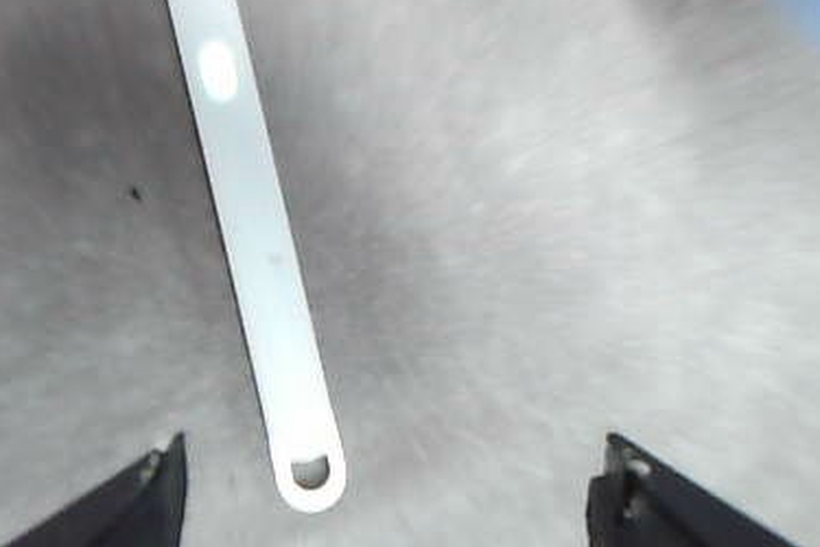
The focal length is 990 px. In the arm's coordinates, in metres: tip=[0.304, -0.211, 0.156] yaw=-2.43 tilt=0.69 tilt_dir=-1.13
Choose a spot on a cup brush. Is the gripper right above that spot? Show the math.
Cup brush: at (243, 193)
Where the gripper would land: (277, 526)
Offset right in the image ≈ -0.014 m
Offset up in the image ≈ 0.094 m
Image right, in the arm's axes = (cos(yaw), sin(yaw)) = (cos(-2.43), sin(-2.43)) = (-0.757, -0.653)
Image up, in the arm's axes = (-sin(yaw), cos(yaw)) = (0.653, -0.757)
Move = offset right × image right + offset up × image up = -0.014 × (-0.757, -0.653) + 0.094 × (0.653, -0.757) = (0.072, -0.062) m
New position = tip + move = (0.304, -0.211) + (0.072, -0.062) = (0.376, -0.273) m
Distance to move = √(0.072² + (-0.062)²) = 0.095 m
Lined up (within 0.02 m)? 0.095 ≥ 0.02, so no
